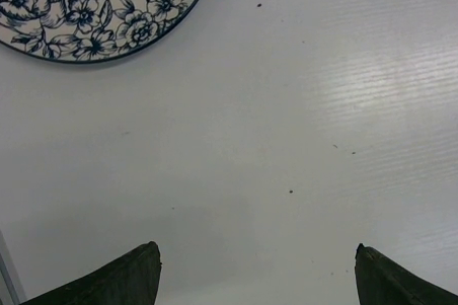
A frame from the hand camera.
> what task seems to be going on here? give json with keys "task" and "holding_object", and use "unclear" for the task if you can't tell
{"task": "unclear", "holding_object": false}
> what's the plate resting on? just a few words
a pale, whitish tabletop
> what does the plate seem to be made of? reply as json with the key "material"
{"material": "ceramic"}
> How far must you still advance to be level with the floral plate located at column 79, row 8?
212 millimetres
